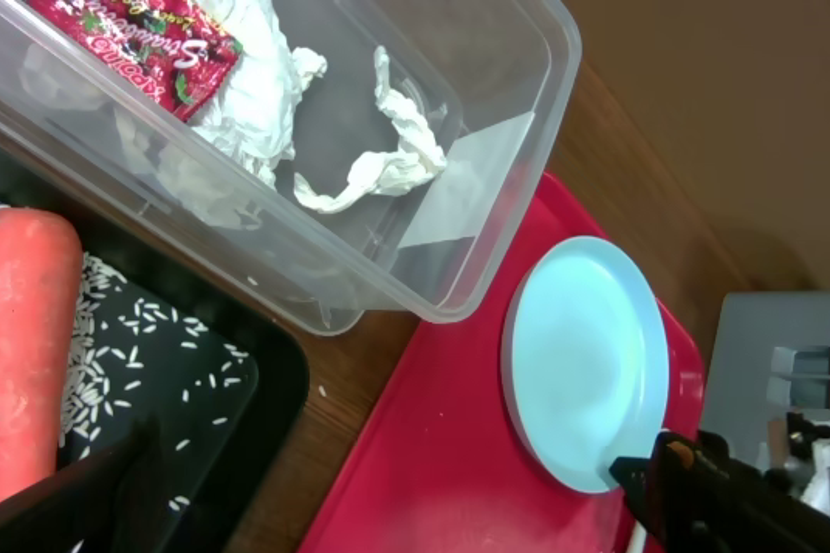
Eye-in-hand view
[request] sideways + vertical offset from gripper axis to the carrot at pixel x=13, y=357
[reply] 5.4 in left, 1.1 in down
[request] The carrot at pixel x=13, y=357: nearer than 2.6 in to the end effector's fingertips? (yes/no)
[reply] no
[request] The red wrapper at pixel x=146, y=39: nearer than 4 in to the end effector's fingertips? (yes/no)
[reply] no
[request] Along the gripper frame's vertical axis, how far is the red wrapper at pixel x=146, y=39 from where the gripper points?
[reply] 2.8 in up
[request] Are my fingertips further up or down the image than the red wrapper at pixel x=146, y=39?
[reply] down
